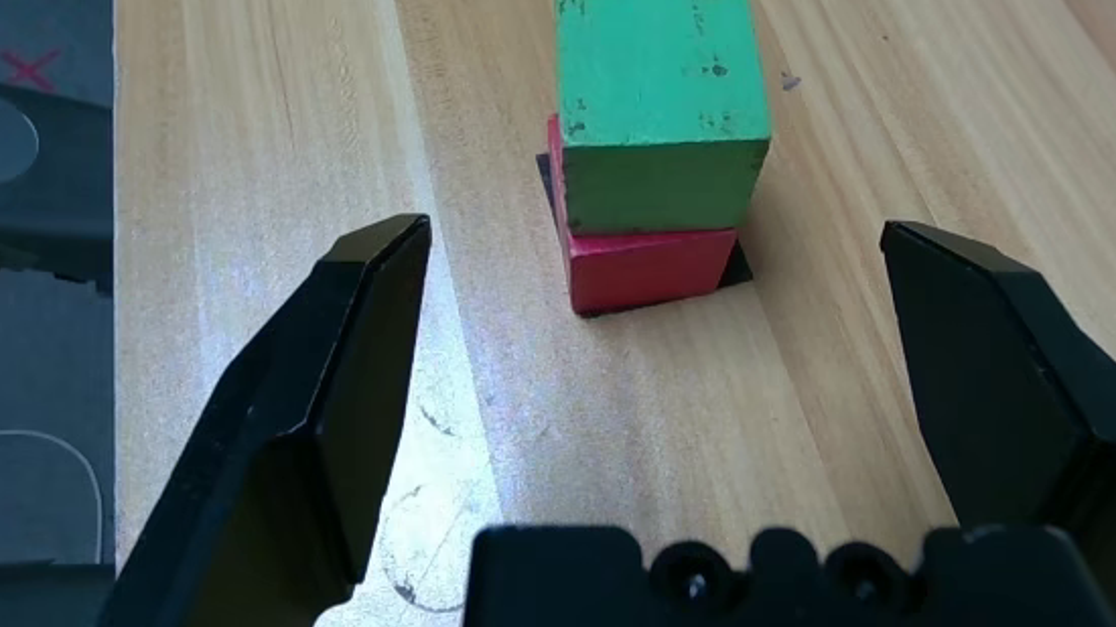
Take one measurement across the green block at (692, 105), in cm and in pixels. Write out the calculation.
Actual size ~ 4.0 cm
Opposite edges: (559, 111), (765, 102)
Size in pixels = sqrt((765 - 559)**2 + (111 - 102)**2) = 206 px
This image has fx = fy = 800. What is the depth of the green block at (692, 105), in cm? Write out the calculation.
Depth = focal length * actual size / size in pixels = 800 * 4.0 / 206 = 15.5 cm
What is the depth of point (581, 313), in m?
0.22
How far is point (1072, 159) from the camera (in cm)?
24.4
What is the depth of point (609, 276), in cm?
20.0
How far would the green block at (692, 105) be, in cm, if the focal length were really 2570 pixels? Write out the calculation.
Depth = focal length * actual size / size in pixels = 2570 * 4.0 / 206 = 49.9 cm
